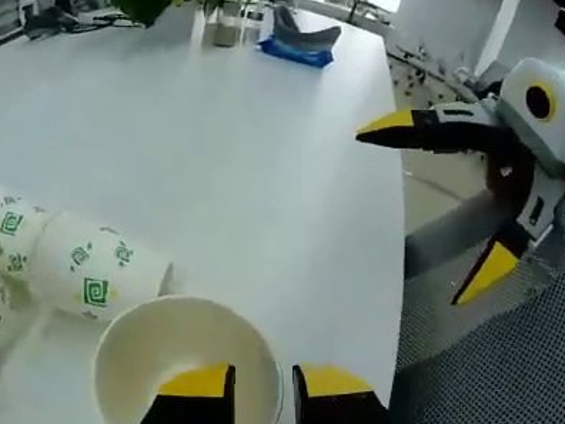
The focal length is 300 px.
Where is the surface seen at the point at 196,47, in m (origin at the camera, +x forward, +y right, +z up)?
(0.610, -0.195, 0.387)

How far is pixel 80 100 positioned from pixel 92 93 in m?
0.026

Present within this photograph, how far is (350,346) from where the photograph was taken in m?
0.218

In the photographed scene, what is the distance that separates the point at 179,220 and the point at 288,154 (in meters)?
0.172

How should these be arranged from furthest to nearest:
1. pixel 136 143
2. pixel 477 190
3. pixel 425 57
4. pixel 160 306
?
pixel 425 57
pixel 477 190
pixel 136 143
pixel 160 306

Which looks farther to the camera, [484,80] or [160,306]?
[484,80]

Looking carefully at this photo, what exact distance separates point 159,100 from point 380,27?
10.371ft

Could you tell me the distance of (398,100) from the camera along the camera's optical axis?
304.6 cm

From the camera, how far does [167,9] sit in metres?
0.553

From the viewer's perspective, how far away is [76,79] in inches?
16.39

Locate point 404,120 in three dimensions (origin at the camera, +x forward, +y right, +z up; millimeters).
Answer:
(220, 98, 73)

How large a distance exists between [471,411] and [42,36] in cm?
119.9

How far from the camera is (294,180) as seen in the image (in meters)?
0.341

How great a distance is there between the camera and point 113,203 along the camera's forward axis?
0.254 metres

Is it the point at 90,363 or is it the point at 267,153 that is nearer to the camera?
the point at 90,363

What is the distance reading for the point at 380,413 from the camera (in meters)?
0.067

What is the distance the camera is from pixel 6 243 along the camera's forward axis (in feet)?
0.446

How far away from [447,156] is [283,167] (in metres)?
2.687

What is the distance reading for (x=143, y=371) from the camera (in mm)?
106

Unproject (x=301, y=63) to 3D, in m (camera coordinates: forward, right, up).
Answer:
(0.666, 0.051, 0.358)

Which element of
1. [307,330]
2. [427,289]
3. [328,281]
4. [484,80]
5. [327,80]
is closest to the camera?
[307,330]

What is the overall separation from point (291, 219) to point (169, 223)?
0.388 ft
